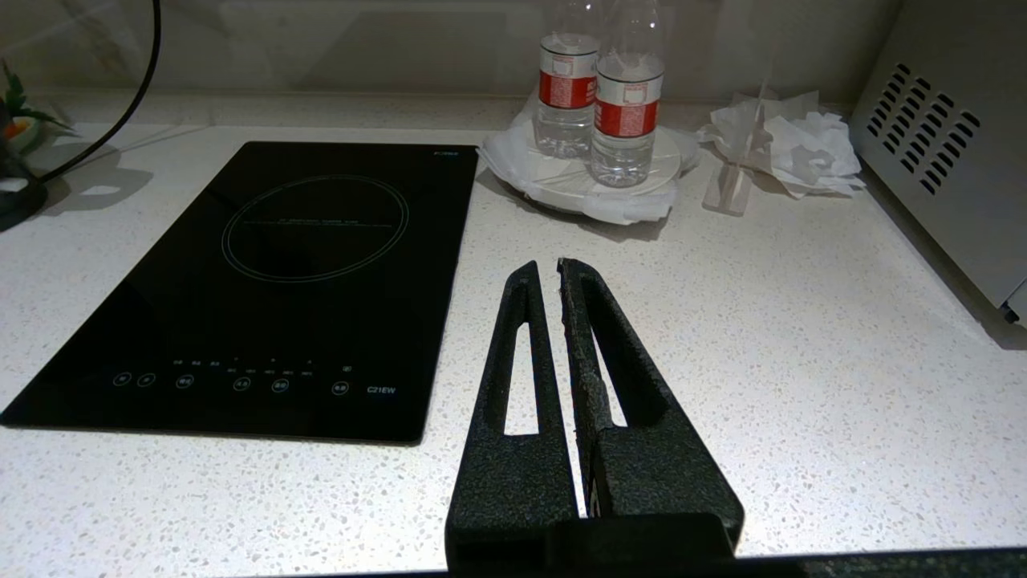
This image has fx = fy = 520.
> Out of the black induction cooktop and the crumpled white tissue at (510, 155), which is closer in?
Between the black induction cooktop and the crumpled white tissue at (510, 155), the one closer to the camera is the black induction cooktop.
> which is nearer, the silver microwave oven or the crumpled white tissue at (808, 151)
Looking at the silver microwave oven and the crumpled white tissue at (808, 151), what sits nearer the lens is the silver microwave oven.
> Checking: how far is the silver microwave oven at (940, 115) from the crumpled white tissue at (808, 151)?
The segment joining the silver microwave oven at (940, 115) and the crumpled white tissue at (808, 151) has a length of 11.9 centimetres.
